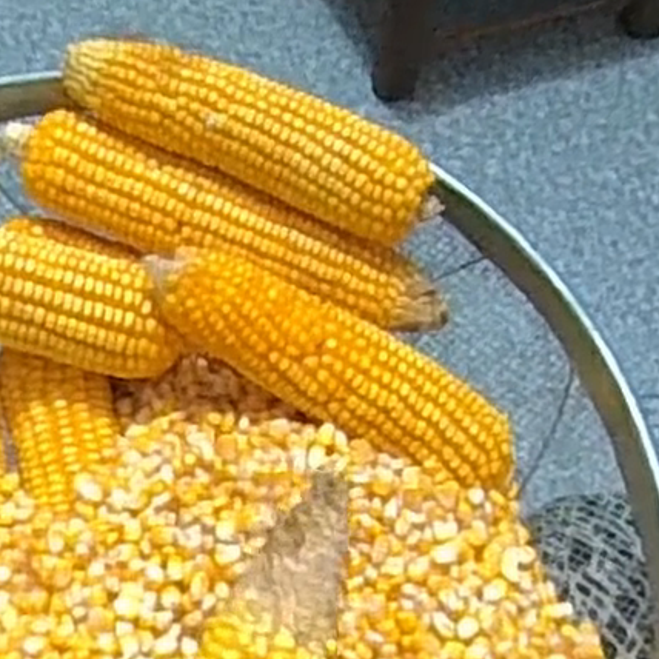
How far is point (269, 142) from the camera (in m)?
0.494
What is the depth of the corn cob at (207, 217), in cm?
52.8
